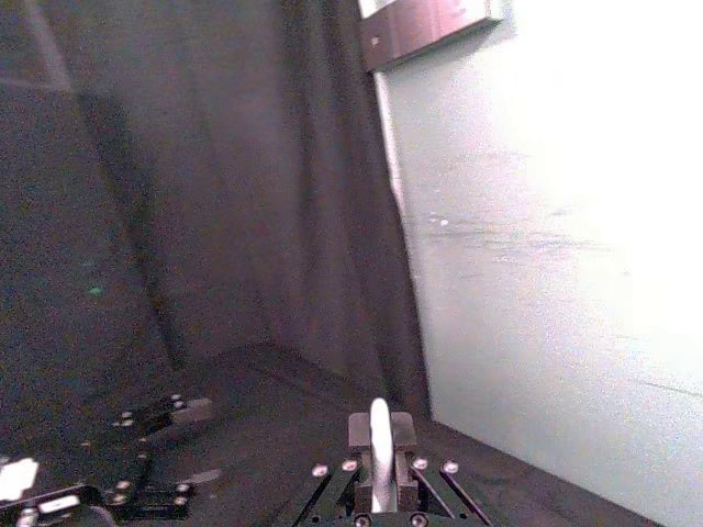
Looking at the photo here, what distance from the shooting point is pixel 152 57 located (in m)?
0.689

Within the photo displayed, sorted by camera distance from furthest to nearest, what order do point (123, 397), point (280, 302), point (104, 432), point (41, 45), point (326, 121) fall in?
point (280, 302), point (326, 121), point (123, 397), point (41, 45), point (104, 432)

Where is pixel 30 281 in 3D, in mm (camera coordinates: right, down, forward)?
(-490, 27, 654)

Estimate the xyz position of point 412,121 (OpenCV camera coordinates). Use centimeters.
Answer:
(11.3, -26.3, 79.5)

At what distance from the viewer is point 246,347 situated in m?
0.851

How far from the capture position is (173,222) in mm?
752

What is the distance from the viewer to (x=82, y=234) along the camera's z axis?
682 millimetres

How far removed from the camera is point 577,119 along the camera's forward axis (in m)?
0.580

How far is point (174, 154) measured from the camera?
73.1 centimetres

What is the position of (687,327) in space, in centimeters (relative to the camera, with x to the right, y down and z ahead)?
(42.9, 8.1, 54.7)

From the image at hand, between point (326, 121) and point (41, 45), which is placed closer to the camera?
point (41, 45)

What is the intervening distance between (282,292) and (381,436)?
0.730m

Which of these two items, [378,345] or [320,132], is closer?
[320,132]

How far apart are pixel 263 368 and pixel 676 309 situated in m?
0.612

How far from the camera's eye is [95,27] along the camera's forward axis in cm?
64.7

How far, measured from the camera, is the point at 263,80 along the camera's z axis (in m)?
0.766

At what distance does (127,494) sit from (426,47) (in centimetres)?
70.2

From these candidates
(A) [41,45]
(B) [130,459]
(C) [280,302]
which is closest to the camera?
(B) [130,459]

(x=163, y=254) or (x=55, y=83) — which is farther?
(x=163, y=254)

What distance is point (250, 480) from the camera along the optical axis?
467 millimetres

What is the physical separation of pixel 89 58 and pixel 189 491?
646 millimetres

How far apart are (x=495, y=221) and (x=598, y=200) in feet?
0.539

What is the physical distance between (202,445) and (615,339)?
23.18 inches
